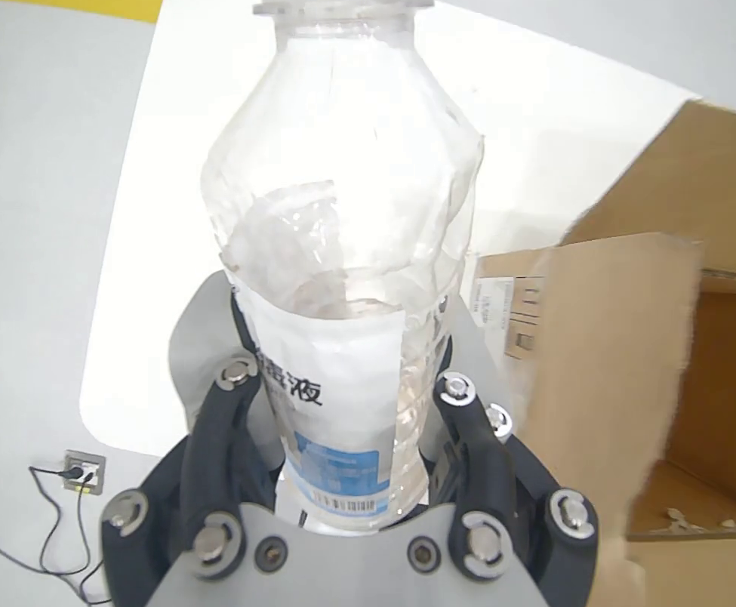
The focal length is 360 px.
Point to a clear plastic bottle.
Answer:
(343,214)

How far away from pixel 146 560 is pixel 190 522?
1.1 centimetres

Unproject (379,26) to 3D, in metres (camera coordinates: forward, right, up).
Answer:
(0.060, 0.002, 0.048)

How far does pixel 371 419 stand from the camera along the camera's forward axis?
9.0 centimetres

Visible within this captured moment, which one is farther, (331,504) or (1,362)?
(1,362)

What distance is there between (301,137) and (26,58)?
1.400 meters

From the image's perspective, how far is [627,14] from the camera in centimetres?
106.7

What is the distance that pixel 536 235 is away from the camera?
1.463ft

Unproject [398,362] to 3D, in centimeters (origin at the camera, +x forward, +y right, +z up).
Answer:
(8.2, 0.7, -1.3)

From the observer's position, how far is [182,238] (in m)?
0.392

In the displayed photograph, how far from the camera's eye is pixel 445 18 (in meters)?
0.413

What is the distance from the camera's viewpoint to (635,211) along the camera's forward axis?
23.1 cm

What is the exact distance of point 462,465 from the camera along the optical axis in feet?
0.255

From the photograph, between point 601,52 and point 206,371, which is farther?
point 601,52

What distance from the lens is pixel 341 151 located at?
0.204ft

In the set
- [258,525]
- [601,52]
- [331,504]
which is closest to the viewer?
[258,525]

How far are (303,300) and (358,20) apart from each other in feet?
0.163

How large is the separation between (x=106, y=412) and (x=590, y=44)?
1499 mm
